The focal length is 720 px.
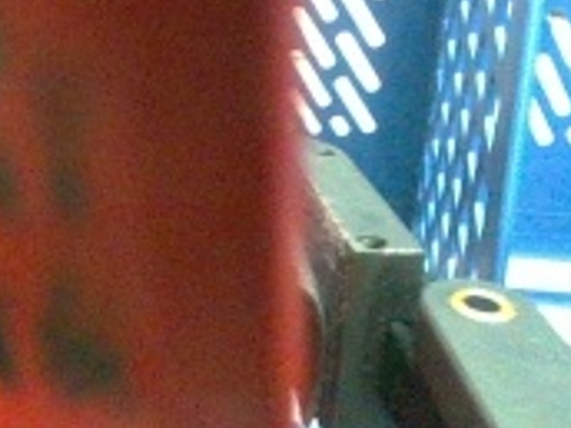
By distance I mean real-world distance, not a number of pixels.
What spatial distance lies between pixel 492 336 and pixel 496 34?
96 mm

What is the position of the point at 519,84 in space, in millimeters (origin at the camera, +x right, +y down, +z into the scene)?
(39, -23, 134)

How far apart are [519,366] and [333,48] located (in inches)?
8.21

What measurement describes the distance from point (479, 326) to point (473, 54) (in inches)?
4.76

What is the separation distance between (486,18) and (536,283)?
0.163m

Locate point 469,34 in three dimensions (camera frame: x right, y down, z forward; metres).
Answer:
(0.044, -0.044, 0.188)

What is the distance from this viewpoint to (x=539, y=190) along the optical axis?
305 mm

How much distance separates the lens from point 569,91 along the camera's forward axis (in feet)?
0.893

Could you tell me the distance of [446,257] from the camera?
21.1 cm

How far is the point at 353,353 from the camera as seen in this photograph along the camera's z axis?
8.6 centimetres

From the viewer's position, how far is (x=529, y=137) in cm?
28.8

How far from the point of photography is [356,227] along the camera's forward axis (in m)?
0.086

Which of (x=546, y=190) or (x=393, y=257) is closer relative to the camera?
(x=393, y=257)

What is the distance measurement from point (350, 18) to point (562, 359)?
202mm

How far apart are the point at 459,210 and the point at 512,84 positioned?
5.9 centimetres

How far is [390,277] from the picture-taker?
83 millimetres

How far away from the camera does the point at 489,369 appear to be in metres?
0.069

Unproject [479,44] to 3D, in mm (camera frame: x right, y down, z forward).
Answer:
(43, -39, 176)

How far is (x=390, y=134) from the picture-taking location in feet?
0.952

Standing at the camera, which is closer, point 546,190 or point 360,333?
point 360,333
